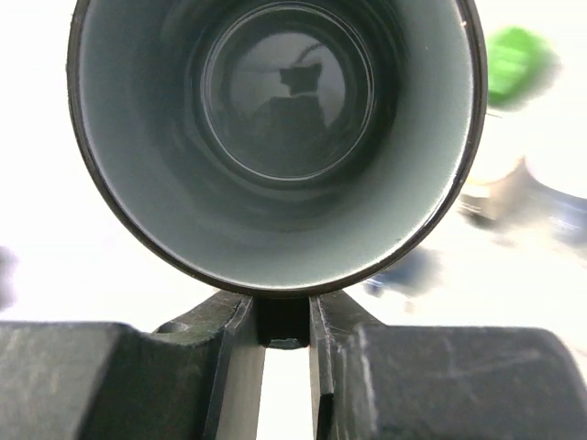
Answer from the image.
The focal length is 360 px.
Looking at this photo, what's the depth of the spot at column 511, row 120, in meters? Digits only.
0.466
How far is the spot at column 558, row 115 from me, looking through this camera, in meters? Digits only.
0.438
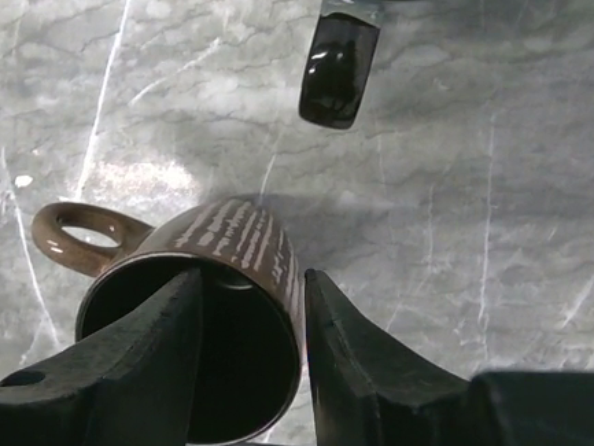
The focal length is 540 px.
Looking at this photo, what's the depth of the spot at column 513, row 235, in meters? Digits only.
0.224
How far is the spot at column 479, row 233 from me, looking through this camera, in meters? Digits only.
0.225
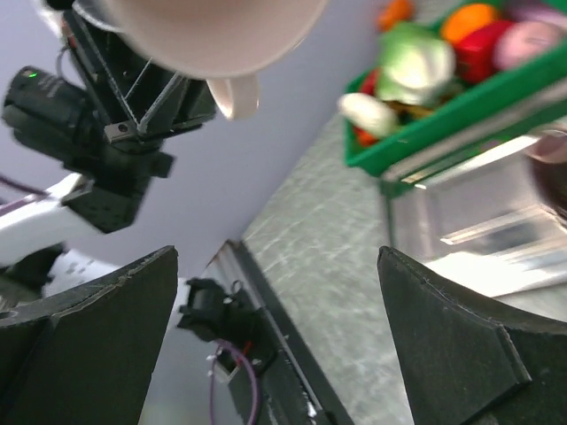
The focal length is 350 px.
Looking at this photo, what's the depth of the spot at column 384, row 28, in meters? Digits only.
0.821
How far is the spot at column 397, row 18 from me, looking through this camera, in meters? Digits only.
0.782
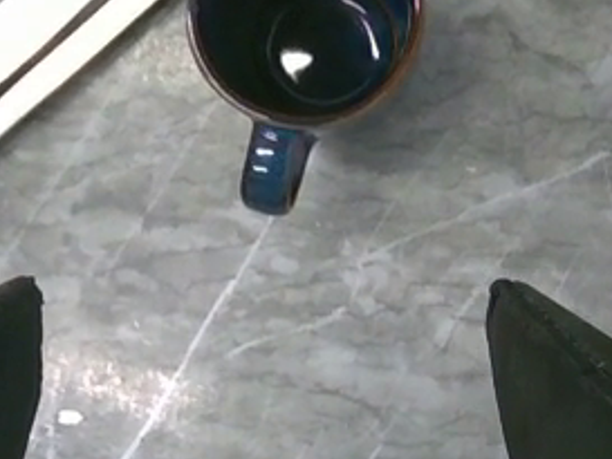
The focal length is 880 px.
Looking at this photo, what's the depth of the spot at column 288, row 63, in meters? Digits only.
0.305
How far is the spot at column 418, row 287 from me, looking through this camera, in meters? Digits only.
0.313
